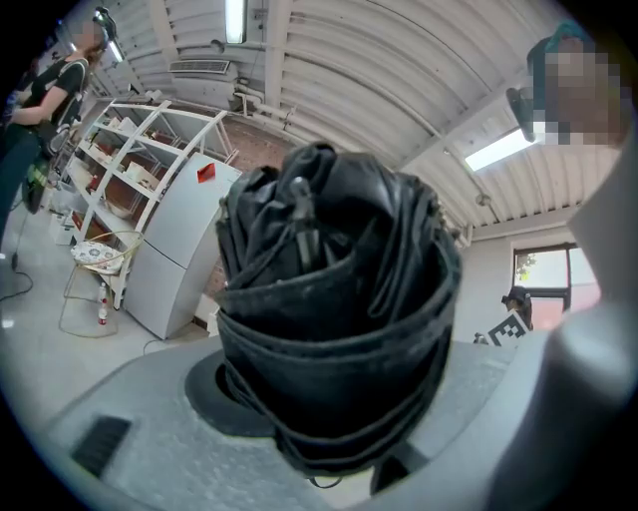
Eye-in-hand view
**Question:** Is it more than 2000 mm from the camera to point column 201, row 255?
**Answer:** nope

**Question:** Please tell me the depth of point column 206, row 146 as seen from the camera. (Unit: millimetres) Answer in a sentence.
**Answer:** It's about 1358 mm away.

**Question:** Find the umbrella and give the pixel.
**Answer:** column 329, row 318

